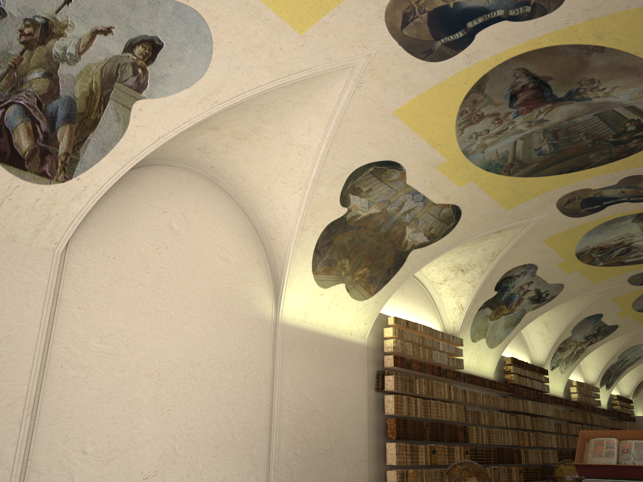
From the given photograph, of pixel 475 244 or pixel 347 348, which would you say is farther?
pixel 475 244

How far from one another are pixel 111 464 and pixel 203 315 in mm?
2889

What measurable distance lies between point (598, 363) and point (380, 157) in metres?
23.1

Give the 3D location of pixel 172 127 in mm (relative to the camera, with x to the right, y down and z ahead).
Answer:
(-2266, -1901, 8459)

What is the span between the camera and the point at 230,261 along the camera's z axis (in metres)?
10.9

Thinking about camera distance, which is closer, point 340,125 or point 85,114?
point 85,114

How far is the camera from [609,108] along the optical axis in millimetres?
10003

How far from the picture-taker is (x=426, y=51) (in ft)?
28.4

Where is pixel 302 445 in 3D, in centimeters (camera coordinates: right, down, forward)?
(-39, 392, 1129)

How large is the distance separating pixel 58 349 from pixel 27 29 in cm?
424

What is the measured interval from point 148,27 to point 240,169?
3.72 meters

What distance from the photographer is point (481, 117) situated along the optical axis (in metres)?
10.3

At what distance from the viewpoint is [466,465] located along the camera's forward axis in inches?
425

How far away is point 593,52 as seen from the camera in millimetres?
8590

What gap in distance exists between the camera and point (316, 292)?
12218 millimetres

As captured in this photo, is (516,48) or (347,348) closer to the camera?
(516,48)

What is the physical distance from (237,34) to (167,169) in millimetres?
3233

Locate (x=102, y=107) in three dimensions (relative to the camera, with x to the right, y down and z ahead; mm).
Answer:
(-3047, -2021, 7751)

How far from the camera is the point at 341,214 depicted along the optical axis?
11528mm

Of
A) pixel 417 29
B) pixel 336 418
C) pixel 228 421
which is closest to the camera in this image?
pixel 417 29

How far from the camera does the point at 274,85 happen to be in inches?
340

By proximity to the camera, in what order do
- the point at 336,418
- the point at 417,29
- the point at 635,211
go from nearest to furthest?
the point at 417,29, the point at 336,418, the point at 635,211

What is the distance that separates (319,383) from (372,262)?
3.03 m
